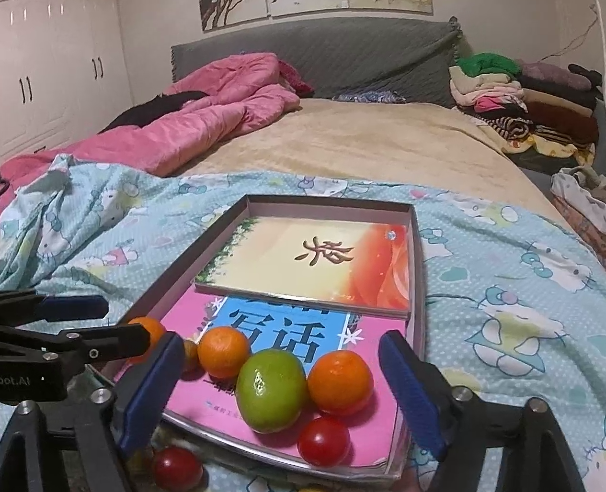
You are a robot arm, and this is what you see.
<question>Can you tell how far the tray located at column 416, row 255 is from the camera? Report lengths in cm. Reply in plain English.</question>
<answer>27.0 cm.</answer>
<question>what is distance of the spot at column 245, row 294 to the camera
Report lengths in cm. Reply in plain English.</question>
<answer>I'd estimate 26.2 cm.</answer>
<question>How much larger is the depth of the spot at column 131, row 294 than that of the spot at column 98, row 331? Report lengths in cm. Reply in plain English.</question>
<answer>That's about 14.5 cm.</answer>
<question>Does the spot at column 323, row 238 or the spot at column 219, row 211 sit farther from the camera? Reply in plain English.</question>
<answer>The spot at column 219, row 211 is the farther one.</answer>
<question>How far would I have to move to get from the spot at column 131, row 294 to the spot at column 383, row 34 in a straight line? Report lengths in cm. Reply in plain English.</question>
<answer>Best guess: 203.7 cm.</answer>
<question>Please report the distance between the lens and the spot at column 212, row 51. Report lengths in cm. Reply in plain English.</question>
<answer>Somewhere near 181.1 cm.</answer>
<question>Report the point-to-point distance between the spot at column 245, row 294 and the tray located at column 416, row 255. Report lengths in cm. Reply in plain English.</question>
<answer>About 16.7 cm apart.</answer>
